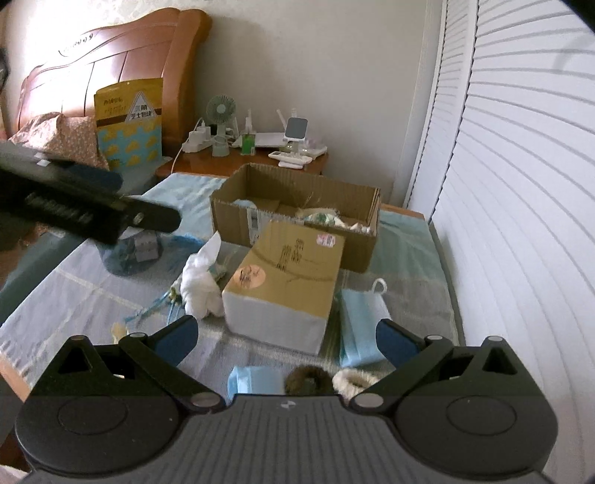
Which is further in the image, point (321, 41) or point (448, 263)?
point (321, 41)

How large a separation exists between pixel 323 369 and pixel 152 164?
89.8 cm

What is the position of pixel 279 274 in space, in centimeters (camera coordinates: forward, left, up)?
(25.8, 0.9, -1.6)

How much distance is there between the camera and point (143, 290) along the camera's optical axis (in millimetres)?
308

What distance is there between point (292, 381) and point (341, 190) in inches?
12.46

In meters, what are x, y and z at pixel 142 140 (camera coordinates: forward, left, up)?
(0.808, 0.515, 0.408)

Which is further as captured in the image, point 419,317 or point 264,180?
point 264,180

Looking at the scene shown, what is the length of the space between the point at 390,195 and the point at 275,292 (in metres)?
0.945

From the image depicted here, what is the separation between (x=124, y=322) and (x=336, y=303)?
0.798ft

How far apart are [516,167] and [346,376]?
29.2 cm

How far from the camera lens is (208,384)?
22.3cm

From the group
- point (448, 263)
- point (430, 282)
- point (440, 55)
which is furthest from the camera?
point (440, 55)

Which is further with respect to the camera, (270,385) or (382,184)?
(382,184)

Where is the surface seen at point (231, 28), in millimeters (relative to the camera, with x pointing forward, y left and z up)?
(779, 223, 879)

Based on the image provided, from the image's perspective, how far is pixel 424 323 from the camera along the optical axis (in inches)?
11.34

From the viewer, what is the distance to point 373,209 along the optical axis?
1.396ft

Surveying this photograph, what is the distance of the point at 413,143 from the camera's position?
0.874 meters

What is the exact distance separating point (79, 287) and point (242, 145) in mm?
705

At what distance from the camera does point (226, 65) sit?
2.878ft

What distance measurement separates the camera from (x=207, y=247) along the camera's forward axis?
286 mm

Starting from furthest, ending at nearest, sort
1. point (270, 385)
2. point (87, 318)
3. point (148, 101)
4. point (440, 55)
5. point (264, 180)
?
1. point (148, 101)
2. point (440, 55)
3. point (264, 180)
4. point (87, 318)
5. point (270, 385)

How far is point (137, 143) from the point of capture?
79.9 cm

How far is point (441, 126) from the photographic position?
62.2 cm
